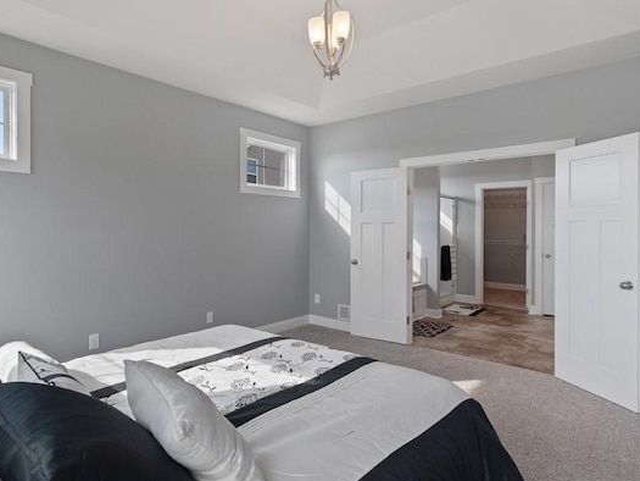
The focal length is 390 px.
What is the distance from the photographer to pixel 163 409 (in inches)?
40.1

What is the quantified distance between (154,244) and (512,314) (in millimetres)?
5562

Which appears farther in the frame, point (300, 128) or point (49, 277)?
point (300, 128)

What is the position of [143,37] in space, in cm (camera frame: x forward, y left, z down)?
(297, 138, -158)

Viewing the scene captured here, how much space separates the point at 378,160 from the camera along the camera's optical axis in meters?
5.01

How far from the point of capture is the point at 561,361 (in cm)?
372

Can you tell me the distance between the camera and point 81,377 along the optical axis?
1726 millimetres

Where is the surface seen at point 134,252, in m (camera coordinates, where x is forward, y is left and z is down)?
(3.59, 1.74, 0.11)

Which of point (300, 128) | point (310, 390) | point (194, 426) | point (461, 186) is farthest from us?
point (461, 186)

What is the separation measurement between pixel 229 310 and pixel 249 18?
9.76 feet

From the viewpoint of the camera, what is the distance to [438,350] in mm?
4491

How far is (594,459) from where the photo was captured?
245cm

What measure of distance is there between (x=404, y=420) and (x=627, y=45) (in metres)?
3.54

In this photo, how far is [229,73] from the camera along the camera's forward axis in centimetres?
363

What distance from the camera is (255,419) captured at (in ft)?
4.72

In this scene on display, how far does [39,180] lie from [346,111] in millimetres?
3384

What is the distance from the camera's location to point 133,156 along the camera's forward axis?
355cm

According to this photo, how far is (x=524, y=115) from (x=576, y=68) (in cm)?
53

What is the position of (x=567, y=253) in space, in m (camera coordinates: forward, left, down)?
(3.68, -2.19, 0.11)

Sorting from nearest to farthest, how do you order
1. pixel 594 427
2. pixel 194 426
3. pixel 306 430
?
pixel 194 426, pixel 306 430, pixel 594 427

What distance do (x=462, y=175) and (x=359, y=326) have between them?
412 cm

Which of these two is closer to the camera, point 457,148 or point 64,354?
point 64,354

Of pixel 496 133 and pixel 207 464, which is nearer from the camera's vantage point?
pixel 207 464
